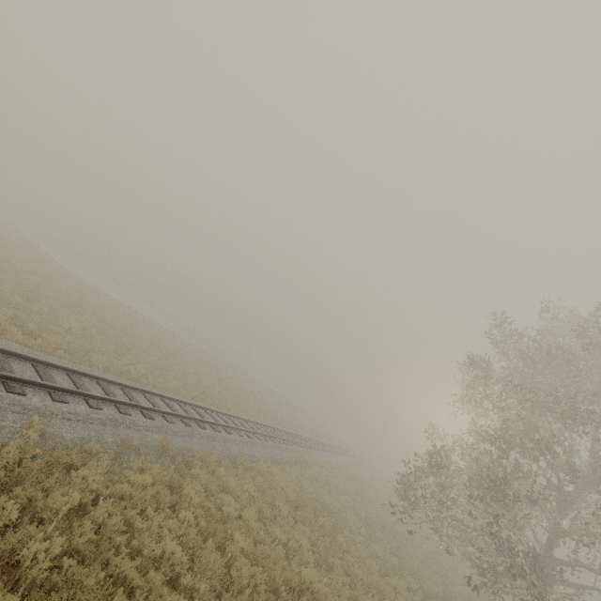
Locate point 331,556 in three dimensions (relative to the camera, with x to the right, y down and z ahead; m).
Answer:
(1.03, 8.64, 10.15)

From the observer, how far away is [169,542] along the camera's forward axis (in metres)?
6.32

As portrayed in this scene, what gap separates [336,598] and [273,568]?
2109 millimetres

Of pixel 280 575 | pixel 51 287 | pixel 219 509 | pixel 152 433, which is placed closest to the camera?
pixel 280 575

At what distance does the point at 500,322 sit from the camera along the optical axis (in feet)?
49.3

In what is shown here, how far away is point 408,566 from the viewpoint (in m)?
14.2

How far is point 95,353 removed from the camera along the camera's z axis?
14.8 metres

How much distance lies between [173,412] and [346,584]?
859 cm

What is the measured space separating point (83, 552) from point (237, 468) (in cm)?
829

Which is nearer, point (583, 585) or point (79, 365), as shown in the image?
point (79, 365)

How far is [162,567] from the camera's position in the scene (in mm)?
6105

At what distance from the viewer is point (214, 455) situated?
37.4 feet

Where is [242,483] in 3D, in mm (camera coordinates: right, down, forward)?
(-2320, 7336, 12070)

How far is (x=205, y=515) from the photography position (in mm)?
8922

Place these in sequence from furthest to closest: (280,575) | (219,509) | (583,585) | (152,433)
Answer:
(583,585) > (152,433) > (219,509) > (280,575)

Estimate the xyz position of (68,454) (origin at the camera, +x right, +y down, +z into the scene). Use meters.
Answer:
(-5.30, 3.50, 6.86)

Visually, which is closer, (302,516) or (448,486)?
(302,516)

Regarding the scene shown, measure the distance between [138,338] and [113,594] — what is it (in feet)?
72.9

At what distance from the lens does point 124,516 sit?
6.51 m

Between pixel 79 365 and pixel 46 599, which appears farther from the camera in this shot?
pixel 79 365
